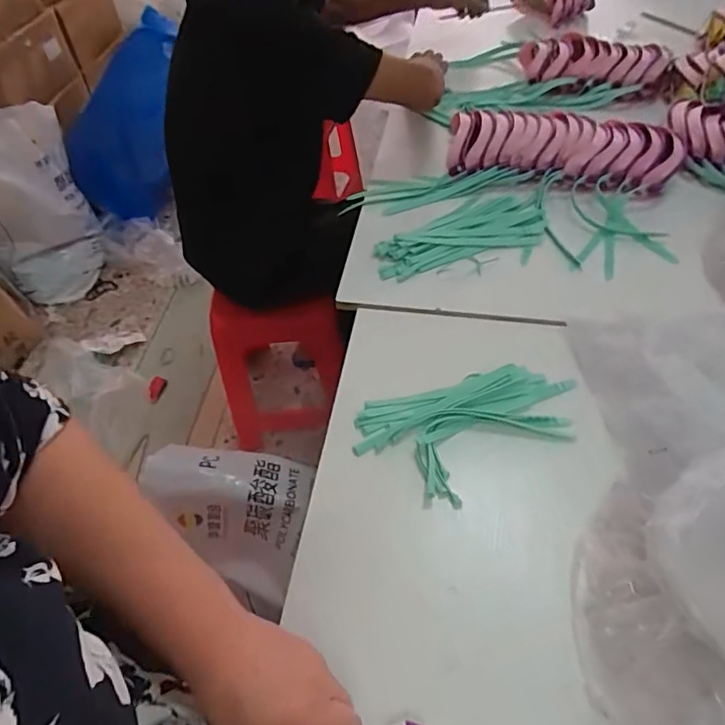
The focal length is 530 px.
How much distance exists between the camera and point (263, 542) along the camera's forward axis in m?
1.062

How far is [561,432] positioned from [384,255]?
1.139 feet

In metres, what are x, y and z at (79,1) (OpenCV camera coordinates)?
(-1.095, -1.399, 2.063)

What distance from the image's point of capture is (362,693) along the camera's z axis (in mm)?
465

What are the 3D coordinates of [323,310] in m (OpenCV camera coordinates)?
(-0.091, -0.123, 1.250)

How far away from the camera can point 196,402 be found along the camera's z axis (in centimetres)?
161.0

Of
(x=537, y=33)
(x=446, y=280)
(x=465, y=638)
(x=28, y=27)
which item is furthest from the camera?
(x=28, y=27)

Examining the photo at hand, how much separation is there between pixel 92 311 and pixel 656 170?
1.710 m

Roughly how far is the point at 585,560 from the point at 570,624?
5.9cm

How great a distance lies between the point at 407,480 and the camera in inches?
22.35

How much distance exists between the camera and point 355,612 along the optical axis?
0.501m

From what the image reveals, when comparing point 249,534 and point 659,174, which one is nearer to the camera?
point 659,174

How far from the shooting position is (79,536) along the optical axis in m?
0.338

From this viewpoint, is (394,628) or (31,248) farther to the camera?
(31,248)

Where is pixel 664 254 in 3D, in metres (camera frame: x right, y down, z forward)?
(0.427, -0.153, 0.754)

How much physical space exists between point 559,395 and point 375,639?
0.336m

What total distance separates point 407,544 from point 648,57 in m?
0.989

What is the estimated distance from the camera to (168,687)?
0.368m

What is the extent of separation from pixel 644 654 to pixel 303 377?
103.4cm

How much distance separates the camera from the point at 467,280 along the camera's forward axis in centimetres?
73.9

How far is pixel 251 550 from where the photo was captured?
1.067 metres

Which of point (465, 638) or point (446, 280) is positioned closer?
point (465, 638)

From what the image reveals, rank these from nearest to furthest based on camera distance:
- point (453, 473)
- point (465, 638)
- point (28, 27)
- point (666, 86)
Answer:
point (465, 638) → point (453, 473) → point (666, 86) → point (28, 27)
